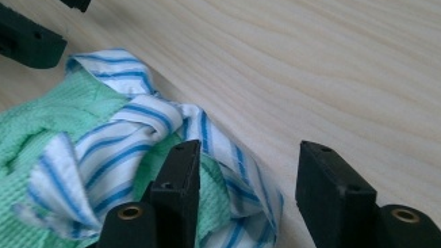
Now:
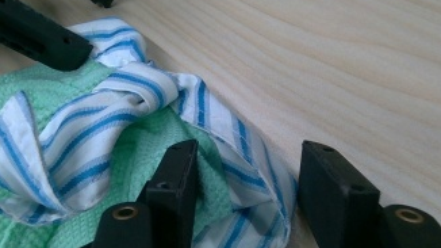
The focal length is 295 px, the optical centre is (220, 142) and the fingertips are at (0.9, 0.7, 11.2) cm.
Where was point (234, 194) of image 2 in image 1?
[233, 206]
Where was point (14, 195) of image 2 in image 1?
[51, 213]
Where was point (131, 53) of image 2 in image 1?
[141, 85]
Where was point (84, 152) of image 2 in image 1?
[112, 178]
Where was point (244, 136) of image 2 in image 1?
[241, 160]
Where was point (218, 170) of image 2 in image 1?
[220, 184]
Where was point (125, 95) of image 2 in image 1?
[141, 127]
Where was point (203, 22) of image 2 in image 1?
[201, 55]
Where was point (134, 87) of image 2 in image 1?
[147, 119]
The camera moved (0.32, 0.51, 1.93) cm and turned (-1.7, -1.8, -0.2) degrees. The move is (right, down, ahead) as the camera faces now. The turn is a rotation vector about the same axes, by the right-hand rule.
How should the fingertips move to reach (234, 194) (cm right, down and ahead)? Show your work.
In image 1: (233, 206)
Lens distortion: small
Corrected for the turn = (233, 206) rotated by (1.7, 1.8, 0.2) degrees = (242, 197)
Disparity in x = 242 - 234 = 8 px, too small to triangulate
Depth ≈ 9.3 cm
Right of the camera = (x - centre x) · depth / focal length = (234 - 220) · 9.3 / 295 = 0.4 cm
Down from the camera = (y - centre y) · depth / focal length = (194 - 142) · 9.3 / 295 = 1.6 cm
From the fingertips = (right, down, depth) - fingertips = (0.4, 1.6, 9.3) - (0.9, 0.7, 11.2) = (-0.5, 0.9, -1.9) cm
Is that point where the fingertips would close? yes
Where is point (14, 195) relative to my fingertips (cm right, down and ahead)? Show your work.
In image 1: (51, 213)
Lens distortion: small
Corrected for the turn = (51, 213) rotated by (1.7, 1.8, 0.2) degrees = (64, 202)
Disparity in x = 64 - 14 = 50 px
Pixels from centre = 64 - 220 = -156 px
Depth = (focal length · move right - pixels from centre · move ahead) / disparity = (295 · 0.32 - (-156) · 1.93) / 50 = (94.4 - (-301.08)) / 50 = 395.48 / 50 = 7.9 cm
Right of the camera = (x - centre x) · depth / focal length = (14 - 220) · 7.9 / 295 = -5.5 cm
Down from the camera = (y - centre y) · depth / focal length = (195 - 142) · 7.9 / 295 = 1.4 cm
From the fingertips = (right, down, depth) - fingertips = (-5.5, 1.4, 7.9) - (0.9, 0.7, 11.2) = (-6.4, 0.7, -3.3) cm
Is that point where the fingertips would close? no
